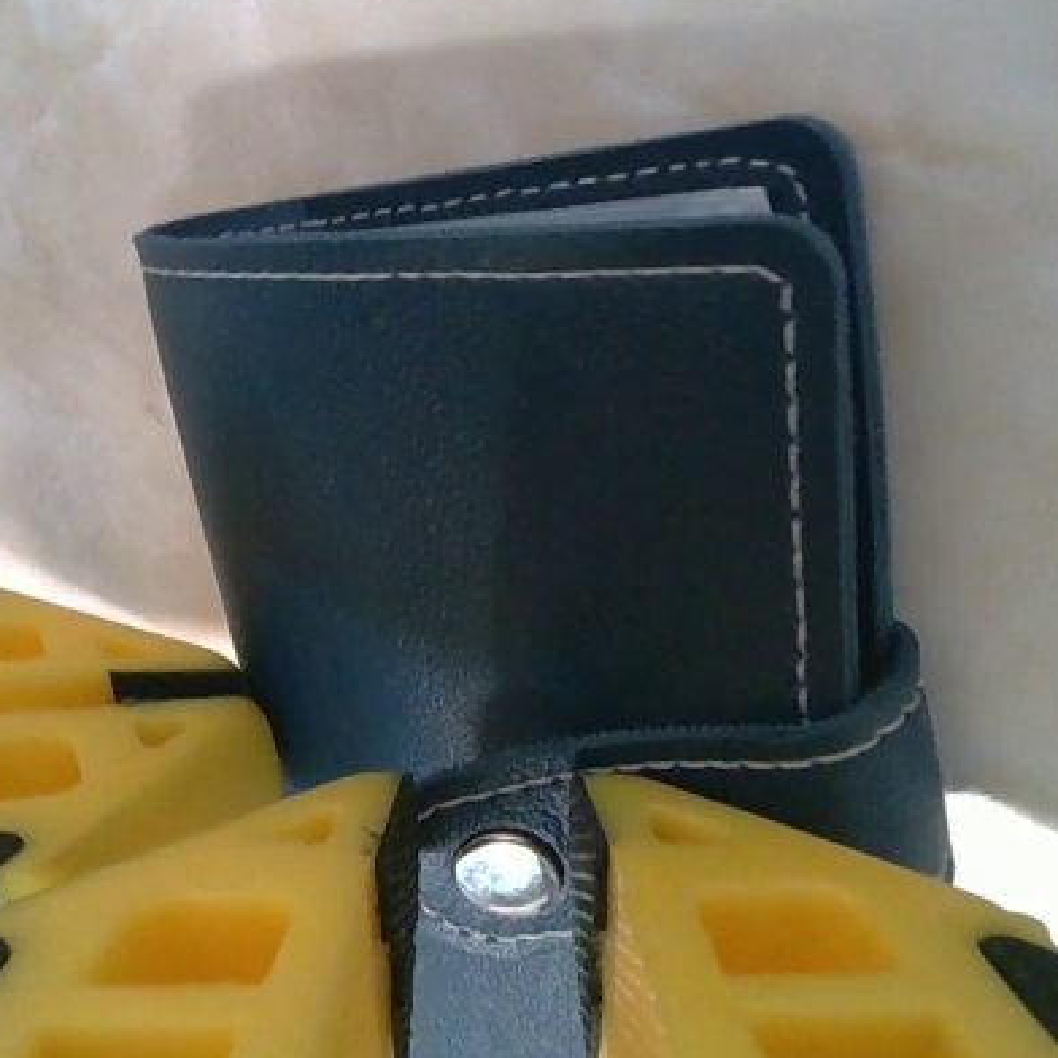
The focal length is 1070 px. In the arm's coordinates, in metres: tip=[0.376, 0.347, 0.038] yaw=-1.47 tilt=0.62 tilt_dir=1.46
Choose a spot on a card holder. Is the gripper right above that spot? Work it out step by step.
Card holder: pixel (489, 497)
Where the gripper would land: (496, 825)
Gap right in the image: about -0.004 m
Gap up in the image: about 0.028 m
Image right, in the arm's axes = (cos(yaw), sin(yaw)) = (cos(-1.47), sin(-1.47)) = (0.101, -0.995)
Image up, in the arm's axes = (-sin(yaw), cos(yaw)) = (0.995, 0.101)
Move = gap right * image right + gap up * image up = -0.004 * (0.101, -0.995) + 0.028 * (0.995, 0.101) = (0.027, 0.007) m
New position = tip + move = (0.376, 0.347) + (0.027, 0.007) = (0.403, 0.354) m
Length of the move = sqrt(0.027^2 + 0.007^2) = 0.028 m
Lined up (within 0.02 m)? 0.028 >= 0.02, so no
